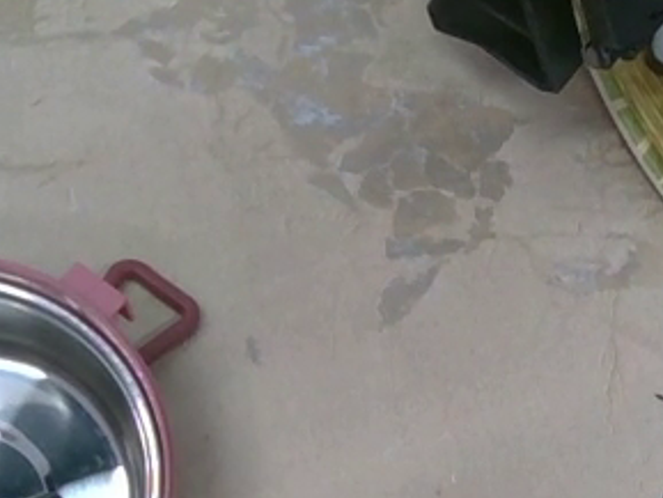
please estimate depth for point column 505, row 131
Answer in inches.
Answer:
17.2 inches
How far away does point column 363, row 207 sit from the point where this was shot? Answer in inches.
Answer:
16.3 inches
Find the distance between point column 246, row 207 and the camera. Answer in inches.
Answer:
16.0 inches
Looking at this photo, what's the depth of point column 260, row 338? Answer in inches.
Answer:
15.2 inches
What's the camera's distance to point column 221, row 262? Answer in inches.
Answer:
15.6 inches
